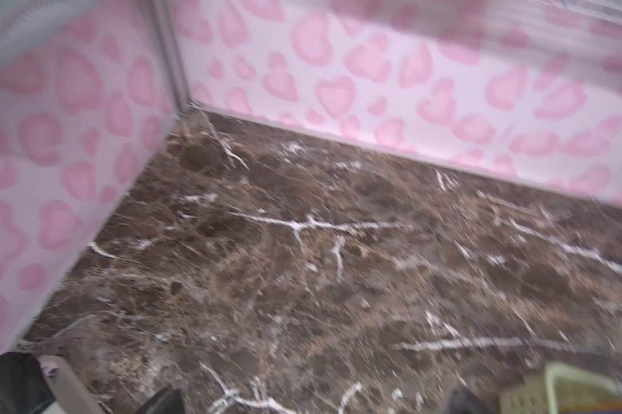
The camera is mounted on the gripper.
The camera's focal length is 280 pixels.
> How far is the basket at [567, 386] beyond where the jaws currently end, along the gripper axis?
Roughly 11.8 centimeters ahead of the tips.
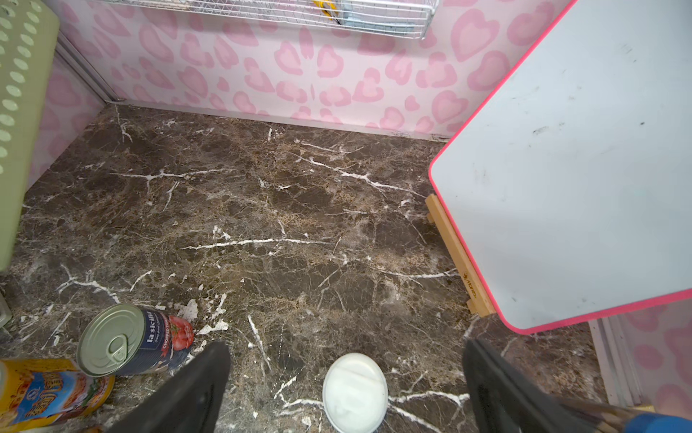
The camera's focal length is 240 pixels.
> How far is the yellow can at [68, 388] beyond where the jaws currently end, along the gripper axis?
Roughly 11.5 centimeters ahead of the tips.
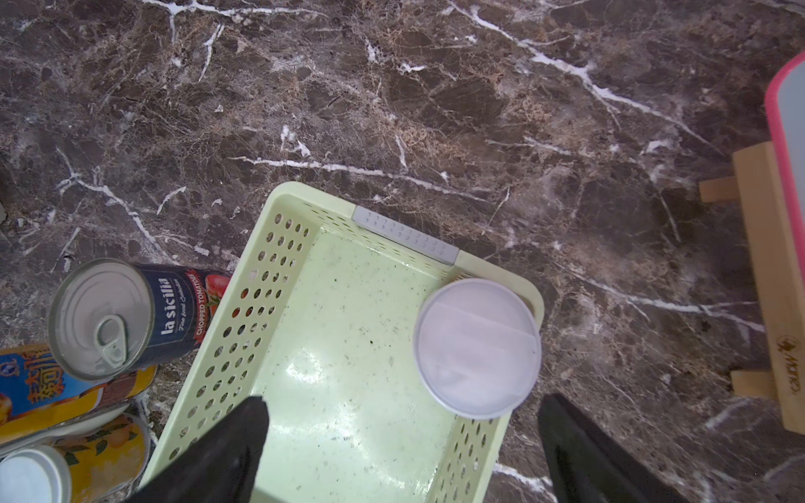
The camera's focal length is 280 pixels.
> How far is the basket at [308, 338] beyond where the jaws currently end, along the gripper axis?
Roughly 14.9 centimeters ahead of the tips.
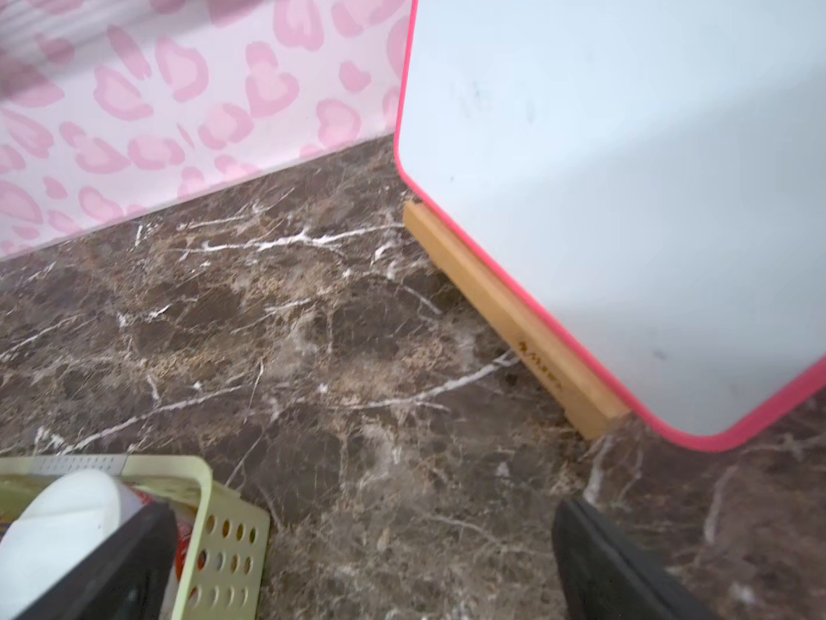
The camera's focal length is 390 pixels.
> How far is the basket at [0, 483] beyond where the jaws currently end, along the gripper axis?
Roughly 12.5 centimeters ahead of the tips.
